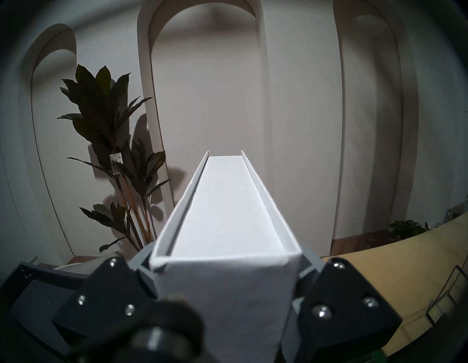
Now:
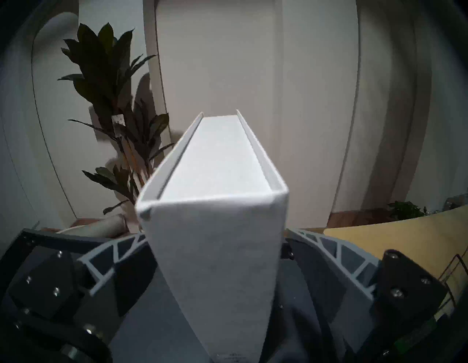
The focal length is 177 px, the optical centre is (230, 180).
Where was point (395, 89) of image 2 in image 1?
[382, 111]
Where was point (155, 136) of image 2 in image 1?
[152, 173]
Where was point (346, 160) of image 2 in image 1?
[341, 185]
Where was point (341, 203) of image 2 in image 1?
[342, 229]
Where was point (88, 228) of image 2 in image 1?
[85, 266]
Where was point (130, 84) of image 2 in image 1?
[127, 124]
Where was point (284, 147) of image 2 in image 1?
[278, 177]
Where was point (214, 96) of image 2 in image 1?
[208, 133]
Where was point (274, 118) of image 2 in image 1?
[266, 150]
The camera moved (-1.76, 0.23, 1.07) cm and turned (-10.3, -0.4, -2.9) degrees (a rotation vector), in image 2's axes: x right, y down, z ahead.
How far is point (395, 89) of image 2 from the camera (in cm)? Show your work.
In image 1: (382, 111)
Lens distortion: too large to triangulate
Estimated depth: about 115.1 cm
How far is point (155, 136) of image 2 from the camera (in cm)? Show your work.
In image 1: (152, 173)
Lens distortion: small
Without the rotation = (152, 173) rotated by (10.3, 0.4, 2.9) degrees = (153, 137)
Disparity in x = 153 - 155 = -2 px, too small to triangulate
Estimated depth: about 112.7 cm
